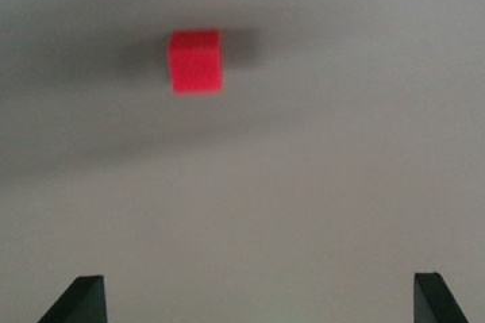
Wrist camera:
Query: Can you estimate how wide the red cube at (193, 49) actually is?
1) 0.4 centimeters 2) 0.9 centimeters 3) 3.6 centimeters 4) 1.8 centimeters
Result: 3) 3.6 centimeters
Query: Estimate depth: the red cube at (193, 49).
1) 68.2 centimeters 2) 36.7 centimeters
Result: 2) 36.7 centimeters
